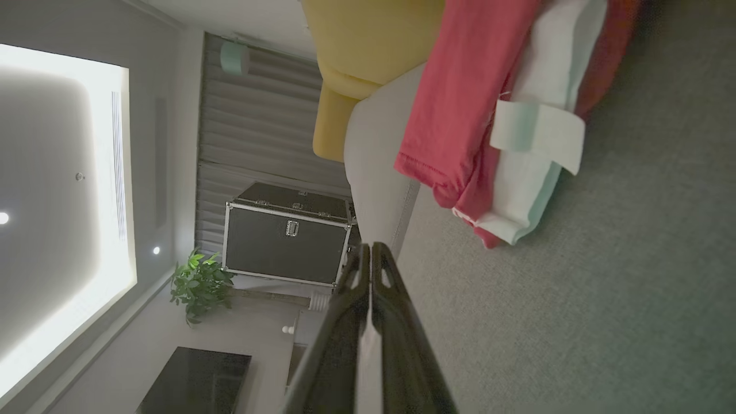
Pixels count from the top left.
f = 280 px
If you measured straight from point <540, 295> to the black metal-edged flight case at pixel <287, 241> with a ruler, what would you get? Around 275.8cm.
Distance of the black metal-edged flight case at pixel <287, 241> from the lens? Close to 276.7cm.
So how far away from us is point <540, 295> in this picture? Point <540, 295> sits about 15.6cm away.
Tell me how far into the scene point <274, 367> sits, measured from the camera. Point <274, 367> sits about 283.7cm away.
Which of point <634, 389> or point <506, 327> is the shorter distance from the camera? Point <634, 389>.
How far from the camera would you say point <475, 172> is? It's roughly 18.1cm from the lens.
distance from camera to point <312, 198>? Approximately 330.2cm.
